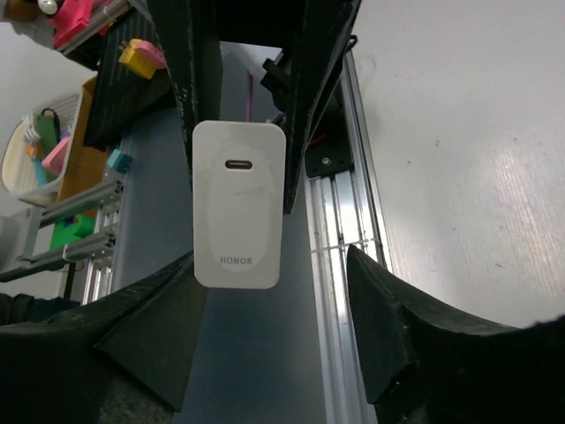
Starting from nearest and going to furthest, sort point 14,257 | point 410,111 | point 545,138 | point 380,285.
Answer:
point 380,285 → point 545,138 → point 410,111 → point 14,257

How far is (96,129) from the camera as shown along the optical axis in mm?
823

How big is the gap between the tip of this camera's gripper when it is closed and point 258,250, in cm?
3.6

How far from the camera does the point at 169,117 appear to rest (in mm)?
749

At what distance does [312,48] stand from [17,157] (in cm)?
139.1

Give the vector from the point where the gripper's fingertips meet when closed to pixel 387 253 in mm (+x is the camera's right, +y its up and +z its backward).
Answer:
(126, -34, -275)

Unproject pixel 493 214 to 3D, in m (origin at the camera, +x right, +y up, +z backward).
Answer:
(0.227, -0.004, -0.382)

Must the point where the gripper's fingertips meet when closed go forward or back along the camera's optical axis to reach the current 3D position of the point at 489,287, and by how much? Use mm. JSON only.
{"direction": "forward", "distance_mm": 211}

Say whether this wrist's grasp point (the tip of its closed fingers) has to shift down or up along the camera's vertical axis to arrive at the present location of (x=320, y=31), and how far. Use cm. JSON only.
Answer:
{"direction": "up", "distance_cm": 7.4}

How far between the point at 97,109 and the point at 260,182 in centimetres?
92.3

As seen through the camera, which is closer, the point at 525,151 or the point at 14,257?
the point at 525,151

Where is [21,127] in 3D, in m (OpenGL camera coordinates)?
(-0.909, 0.280, -1.166)

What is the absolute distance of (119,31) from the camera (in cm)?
96.7

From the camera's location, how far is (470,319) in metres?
0.07

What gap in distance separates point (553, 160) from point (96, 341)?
0.45m

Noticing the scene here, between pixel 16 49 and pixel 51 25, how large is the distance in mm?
946

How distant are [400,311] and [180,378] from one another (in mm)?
71

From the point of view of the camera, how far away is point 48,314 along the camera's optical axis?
0.91 meters

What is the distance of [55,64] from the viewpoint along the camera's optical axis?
1.71m

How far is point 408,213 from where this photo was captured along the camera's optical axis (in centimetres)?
43.0

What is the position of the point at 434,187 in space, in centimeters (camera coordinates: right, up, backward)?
(17.8, 2.8, -42.4)

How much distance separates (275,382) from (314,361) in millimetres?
60

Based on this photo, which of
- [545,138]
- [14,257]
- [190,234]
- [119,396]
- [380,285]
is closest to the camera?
[119,396]

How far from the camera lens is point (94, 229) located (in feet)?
2.46

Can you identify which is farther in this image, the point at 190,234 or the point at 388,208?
the point at 190,234

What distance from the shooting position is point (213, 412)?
1.515ft

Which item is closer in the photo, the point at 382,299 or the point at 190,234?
the point at 382,299
